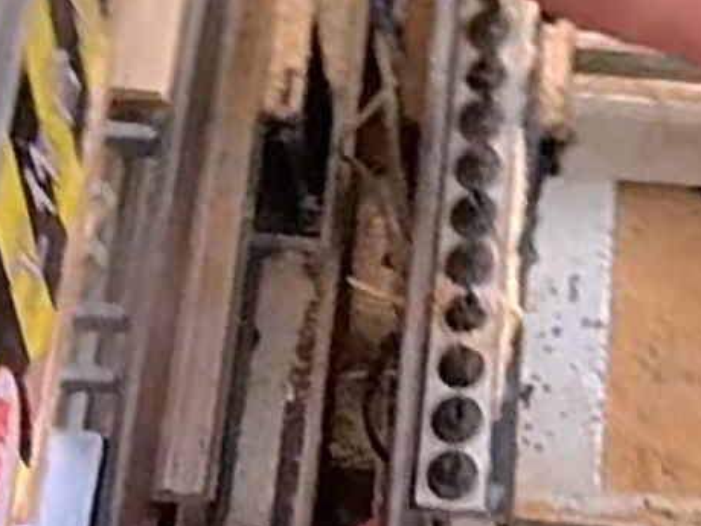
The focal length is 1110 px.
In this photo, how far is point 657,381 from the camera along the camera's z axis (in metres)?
1.405

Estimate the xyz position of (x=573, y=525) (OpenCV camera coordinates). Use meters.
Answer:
(0.229, 0.268, 1.118)

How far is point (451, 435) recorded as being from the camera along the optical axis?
2.063 feet

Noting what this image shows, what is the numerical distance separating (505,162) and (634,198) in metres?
0.796

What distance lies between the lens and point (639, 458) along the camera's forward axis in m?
1.393

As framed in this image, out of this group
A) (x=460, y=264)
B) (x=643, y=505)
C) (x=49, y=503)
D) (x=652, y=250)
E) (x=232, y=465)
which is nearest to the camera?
(x=49, y=503)

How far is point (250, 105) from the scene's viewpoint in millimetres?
751

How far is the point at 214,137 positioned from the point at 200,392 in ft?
0.529

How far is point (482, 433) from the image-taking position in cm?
63.7

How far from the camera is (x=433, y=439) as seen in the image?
63.6 cm

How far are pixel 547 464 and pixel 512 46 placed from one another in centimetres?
73.5

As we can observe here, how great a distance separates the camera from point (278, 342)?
0.984m

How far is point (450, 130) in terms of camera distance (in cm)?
69.9

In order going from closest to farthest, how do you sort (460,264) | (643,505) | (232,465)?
(460,264)
(232,465)
(643,505)

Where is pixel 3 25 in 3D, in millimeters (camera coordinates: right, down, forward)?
(-120, -82, 399)

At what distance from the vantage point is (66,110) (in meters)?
0.463

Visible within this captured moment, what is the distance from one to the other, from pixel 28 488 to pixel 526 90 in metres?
0.428

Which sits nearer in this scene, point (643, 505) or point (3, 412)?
point (3, 412)

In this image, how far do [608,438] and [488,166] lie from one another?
0.813 meters

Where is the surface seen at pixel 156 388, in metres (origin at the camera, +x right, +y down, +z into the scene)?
(-0.099, 0.064, 0.571)

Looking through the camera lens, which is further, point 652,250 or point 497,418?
point 652,250

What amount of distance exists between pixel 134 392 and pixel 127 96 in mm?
150

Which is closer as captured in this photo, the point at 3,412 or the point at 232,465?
the point at 3,412
